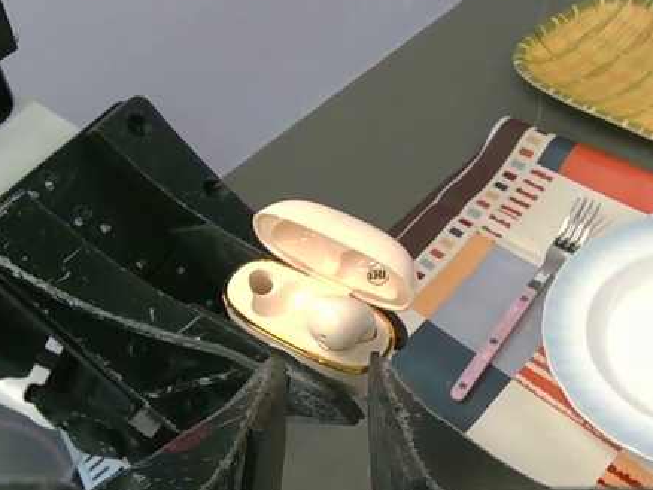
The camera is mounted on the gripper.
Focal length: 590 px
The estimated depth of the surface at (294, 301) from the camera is seventeen centimetres.
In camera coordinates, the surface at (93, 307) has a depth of seventeen centimetres.
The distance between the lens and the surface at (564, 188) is fifty-four centimetres.
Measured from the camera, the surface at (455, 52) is seventy-two centimetres away.
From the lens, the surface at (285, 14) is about seventy centimetres away.
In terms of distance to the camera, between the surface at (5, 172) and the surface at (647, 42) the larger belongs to the surface at (647, 42).
